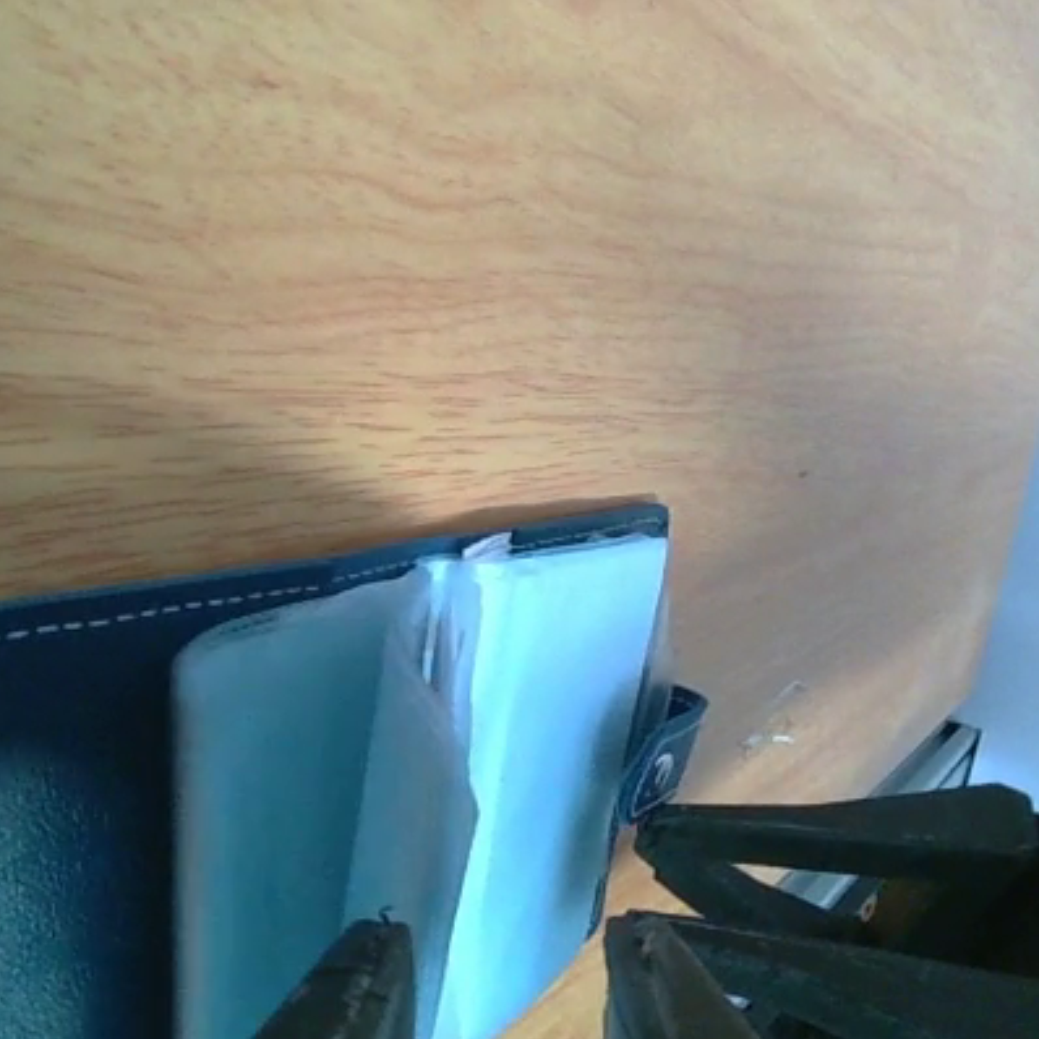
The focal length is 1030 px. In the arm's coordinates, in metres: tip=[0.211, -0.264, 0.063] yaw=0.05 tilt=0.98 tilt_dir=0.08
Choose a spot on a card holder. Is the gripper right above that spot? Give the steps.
Card holder: at (9, 745)
Where the gripper would land: (167, 800)
Gap right in the picture: about -0.015 m
Gap up in the picture: about 0.015 m
Picture right, in the arm's axes = (cos(yaw), sin(yaw)) = (cos(0.05), sin(0.05)) = (0.999, 0.050)
Picture up, in the arm's axes = (-sin(yaw), cos(yaw)) = (-0.050, 0.999)
Move = gap right * picture right + gap up * picture up = -0.015 * (0.999, 0.050) + 0.015 * (-0.050, 0.999) = (-0.016, 0.014) m
New position = tip + move = (0.211, -0.264) + (-0.016, 0.014) = (0.195, -0.250) m
Length of the move = sqrt((-0.016)^2 + 0.014^2) = 0.021 m
Lined up (within 0.02 m)? 0.021 >= 0.02, so no
